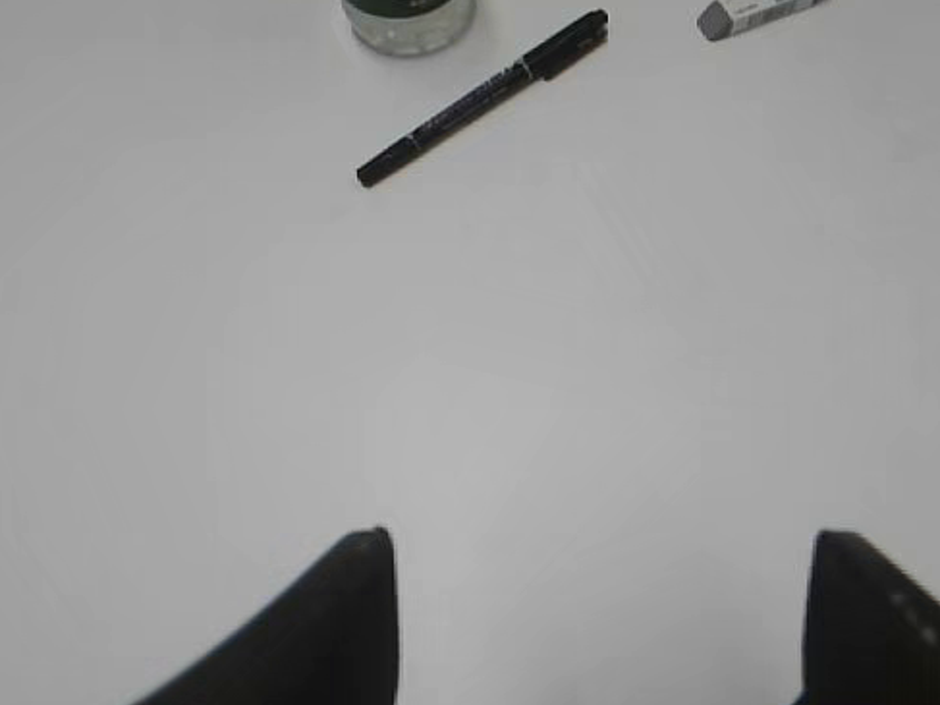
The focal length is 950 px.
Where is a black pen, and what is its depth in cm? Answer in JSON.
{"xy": [583, 35], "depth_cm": 44.1}
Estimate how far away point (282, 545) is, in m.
0.339
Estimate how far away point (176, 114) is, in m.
0.430
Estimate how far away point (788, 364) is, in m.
0.372
